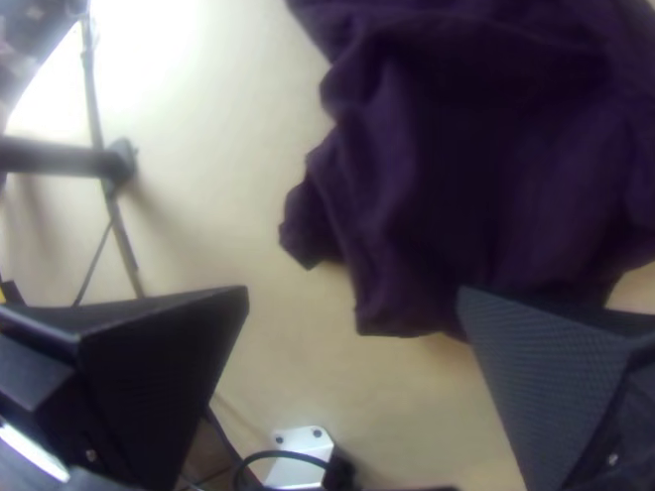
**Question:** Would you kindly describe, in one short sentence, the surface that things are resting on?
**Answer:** Things are resting on a plain, pale cream or beige surface.

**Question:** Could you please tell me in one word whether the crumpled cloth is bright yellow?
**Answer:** Purple.

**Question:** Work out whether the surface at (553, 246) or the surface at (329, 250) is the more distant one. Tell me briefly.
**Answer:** The farther one is the surface at (329, 250).

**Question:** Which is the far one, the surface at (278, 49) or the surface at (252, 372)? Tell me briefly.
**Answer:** The surface at (252, 372) is farther.

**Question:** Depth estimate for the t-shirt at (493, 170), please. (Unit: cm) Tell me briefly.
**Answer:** Around 19.5 cm.

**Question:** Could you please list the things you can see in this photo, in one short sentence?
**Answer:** I can see a crumpled piece of dark fabric, two black gripper fingers, a metal bracket, some cables and a dark bar on a pale surface.

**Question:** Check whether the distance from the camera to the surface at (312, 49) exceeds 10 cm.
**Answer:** Yes.

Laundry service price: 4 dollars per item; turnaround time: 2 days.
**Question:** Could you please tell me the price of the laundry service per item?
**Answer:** 4 dollars per item.

